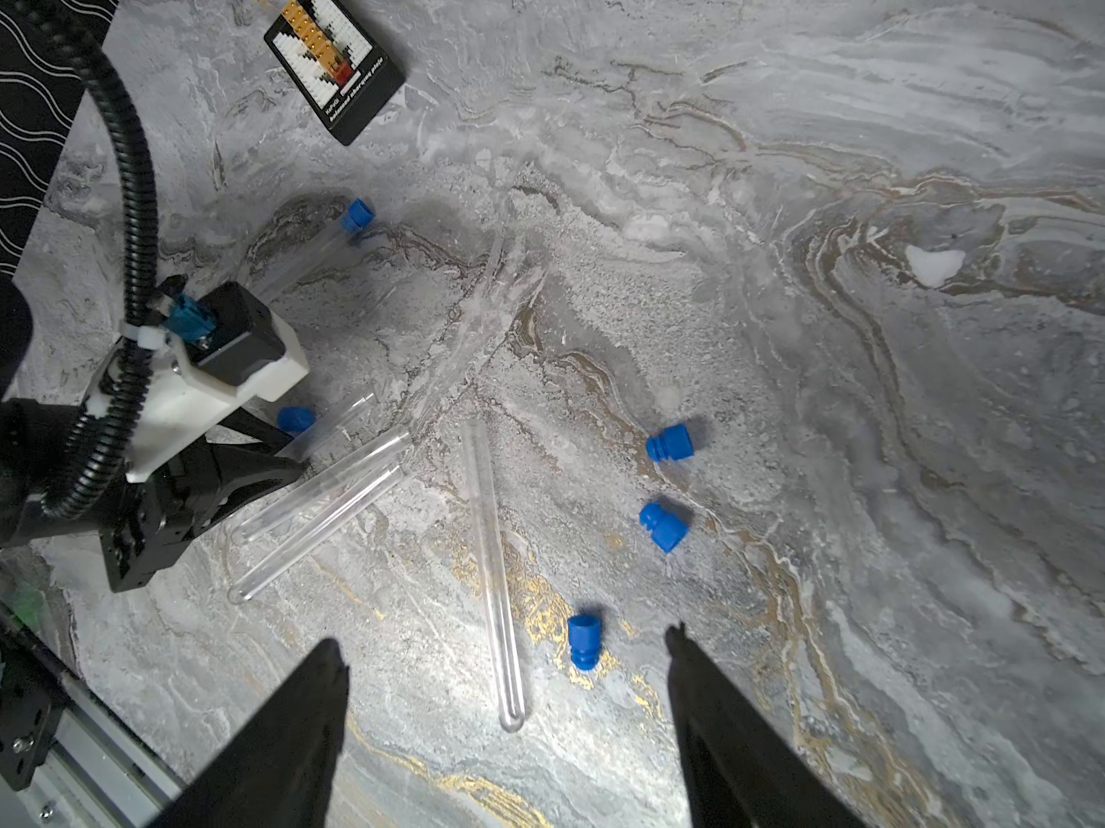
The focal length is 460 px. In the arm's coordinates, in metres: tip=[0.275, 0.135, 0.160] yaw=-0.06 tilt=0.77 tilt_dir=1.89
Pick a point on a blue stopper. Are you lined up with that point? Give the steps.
Blue stopper: pixel (585, 625)
Going straight down, the gripper lands at: (615, 586)
Gap right in the picture ≈ -0.014 m
Gap up in the picture ≈ -0.016 m
Picture right, in the arm's axes = (cos(yaw), sin(yaw)) = (cos(-0.06), sin(-0.06)) = (0.998, -0.060)
Picture up, in the arm's axes = (-sin(yaw), cos(yaw)) = (0.060, 0.998)
Move = gap right × picture right + gap up × picture up = -0.014 × (0.998, -0.060) + (-0.016) × (0.060, 0.998) = (-0.015, -0.015) m
Goal = tip + move = (0.275, 0.135) + (-0.015, -0.015) = (0.260, 0.120) m
Distance to move = √((-0.015)² + (-0.015)²) = 0.021 m
Lined up (within 0.02 m)? 0.021 ≥ 0.02, so no
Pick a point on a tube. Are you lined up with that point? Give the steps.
Tube: pixel (488, 550)
Going straight down, the gripper lands at: (615, 586)
Gap right in the picture ≈ -0.070 m
Gap up in the picture ≈ 0.015 m
Picture right, in the arm's axes = (cos(yaw), sin(yaw)) = (cos(-0.06), sin(-0.06)) = (0.998, -0.060)
Picture up, in the arm's axes = (-sin(yaw), cos(yaw)) = (0.060, 0.998)
Move = gap right × picture right + gap up × picture up = -0.070 × (0.998, -0.060) + 0.015 × (0.060, 0.998) = (-0.069, 0.019) m
Goal = tip + move = (0.275, 0.135) + (-0.069, 0.019) = (0.206, 0.154) m
Distance to move = √((-0.069)² + 0.019²) = 0.072 m
Lined up (within 0.02 m)? 0.072 ≥ 0.02, so no
